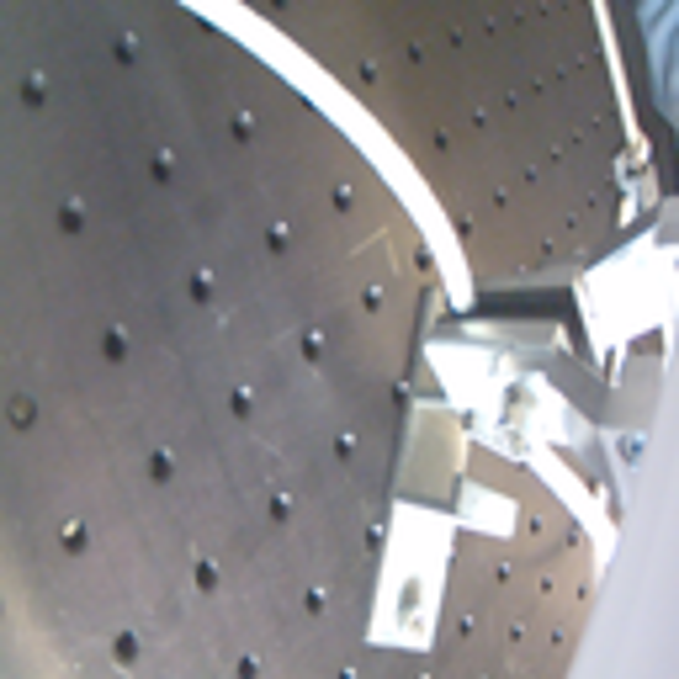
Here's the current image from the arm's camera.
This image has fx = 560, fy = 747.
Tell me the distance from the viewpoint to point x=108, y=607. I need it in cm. 11.9 cm
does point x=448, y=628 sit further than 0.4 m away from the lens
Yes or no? No
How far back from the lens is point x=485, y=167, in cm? 20.6 cm
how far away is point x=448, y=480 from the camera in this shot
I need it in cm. 16.3 cm
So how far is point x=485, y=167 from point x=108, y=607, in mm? 170 mm
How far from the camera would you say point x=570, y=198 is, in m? 0.244 m
